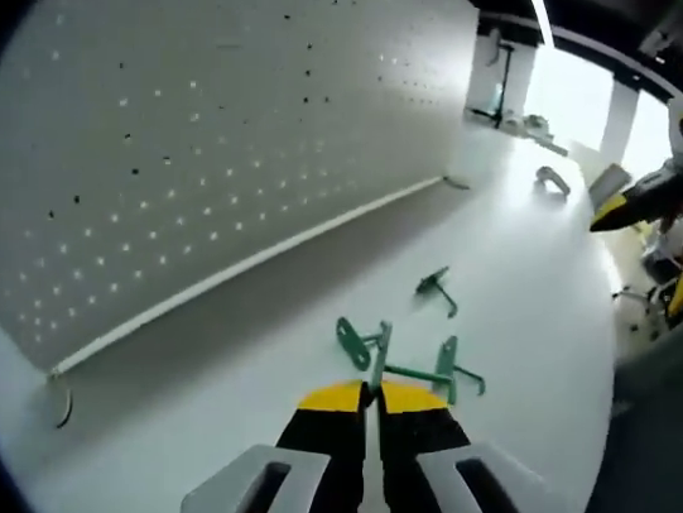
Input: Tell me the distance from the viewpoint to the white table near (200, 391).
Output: 158 millimetres
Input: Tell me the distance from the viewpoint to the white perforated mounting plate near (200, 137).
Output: 166 millimetres
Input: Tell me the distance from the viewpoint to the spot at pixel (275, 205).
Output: 255 millimetres
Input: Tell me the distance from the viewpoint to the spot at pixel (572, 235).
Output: 370 millimetres
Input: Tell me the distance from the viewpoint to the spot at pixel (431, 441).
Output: 58 millimetres
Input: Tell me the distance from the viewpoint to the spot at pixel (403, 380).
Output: 176 millimetres
